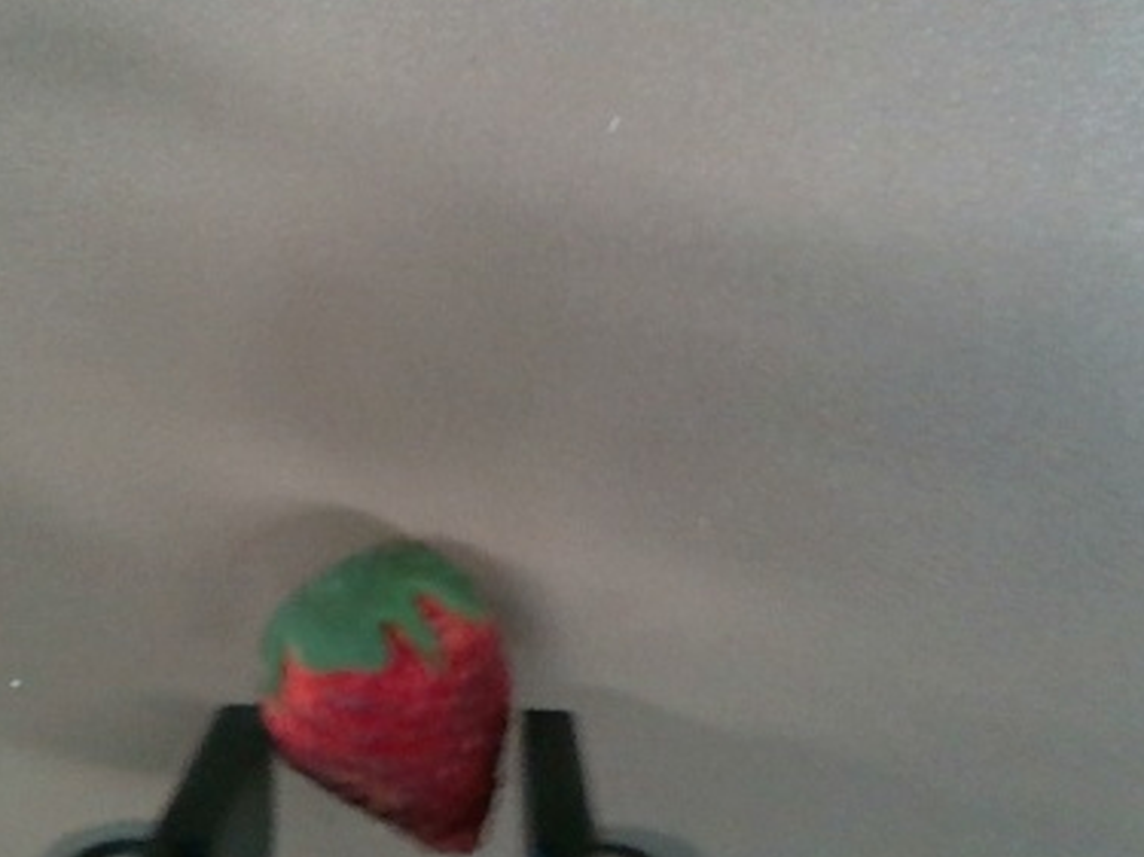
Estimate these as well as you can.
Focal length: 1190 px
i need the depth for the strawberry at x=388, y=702 14.0 cm
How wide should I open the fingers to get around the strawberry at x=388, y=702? 3.3 cm
